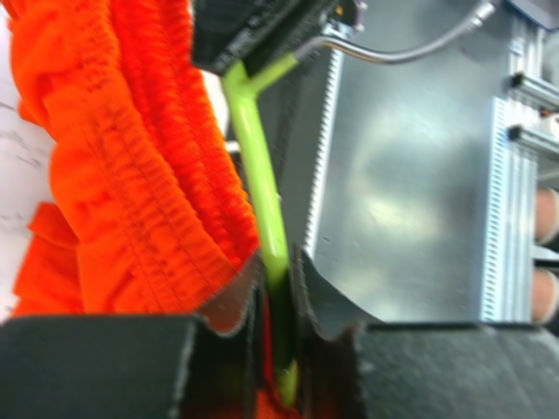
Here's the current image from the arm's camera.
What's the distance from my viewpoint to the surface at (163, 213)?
6.0 inches
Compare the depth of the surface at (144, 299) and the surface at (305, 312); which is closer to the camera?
the surface at (305, 312)
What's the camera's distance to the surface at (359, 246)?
20.4 inches
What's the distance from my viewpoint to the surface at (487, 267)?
24.1 inches
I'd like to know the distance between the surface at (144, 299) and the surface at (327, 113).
17.0 inches
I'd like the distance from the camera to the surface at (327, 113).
20.6 inches
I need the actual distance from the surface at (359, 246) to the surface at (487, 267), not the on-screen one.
10.8 inches
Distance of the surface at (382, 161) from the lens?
21.7 inches
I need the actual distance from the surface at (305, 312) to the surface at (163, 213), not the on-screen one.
3.7 inches
